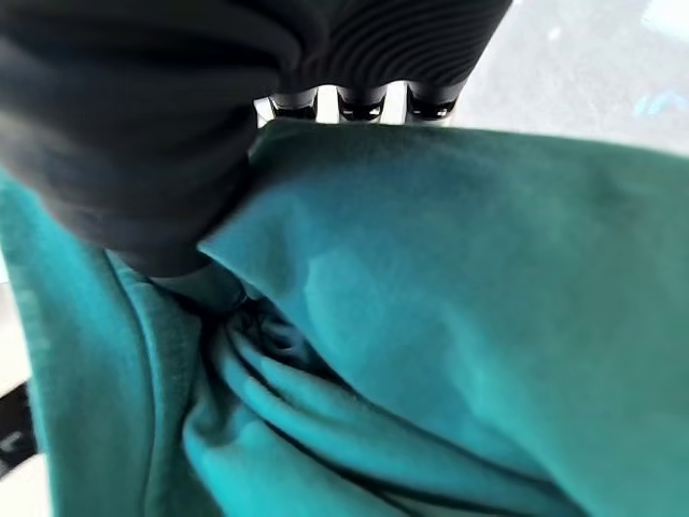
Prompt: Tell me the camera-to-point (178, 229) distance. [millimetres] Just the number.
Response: 65

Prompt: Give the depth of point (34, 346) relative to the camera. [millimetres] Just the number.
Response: 72

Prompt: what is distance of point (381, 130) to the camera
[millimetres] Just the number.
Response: 72

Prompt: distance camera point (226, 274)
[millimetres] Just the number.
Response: 81

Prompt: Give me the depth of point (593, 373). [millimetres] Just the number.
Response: 62

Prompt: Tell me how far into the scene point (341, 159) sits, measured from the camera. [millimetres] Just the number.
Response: 70

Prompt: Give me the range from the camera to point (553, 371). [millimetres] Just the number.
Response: 62

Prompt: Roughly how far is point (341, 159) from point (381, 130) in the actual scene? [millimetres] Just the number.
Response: 11

